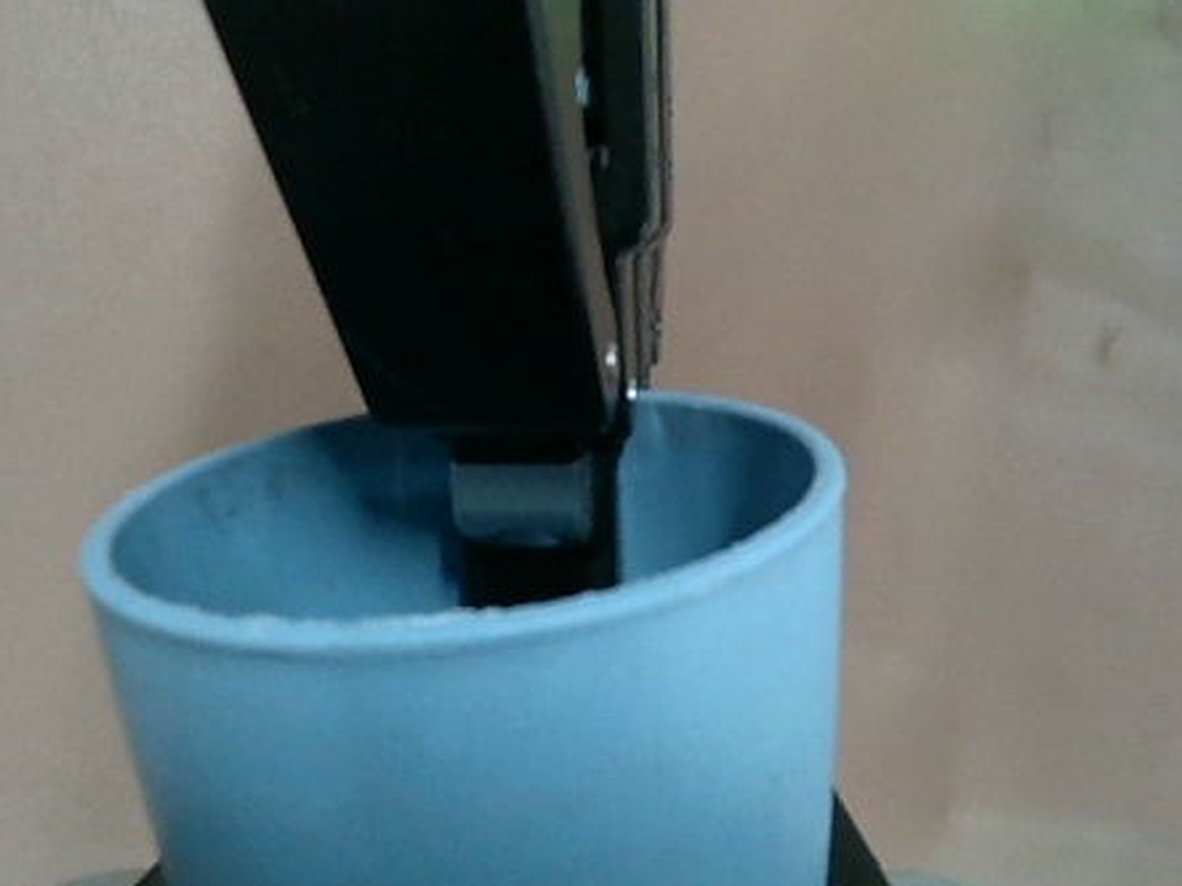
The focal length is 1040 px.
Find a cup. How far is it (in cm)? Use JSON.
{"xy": [496, 842], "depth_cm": 8.6}
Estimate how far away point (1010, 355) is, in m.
0.66
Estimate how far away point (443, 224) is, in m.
0.12
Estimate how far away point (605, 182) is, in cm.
12.9
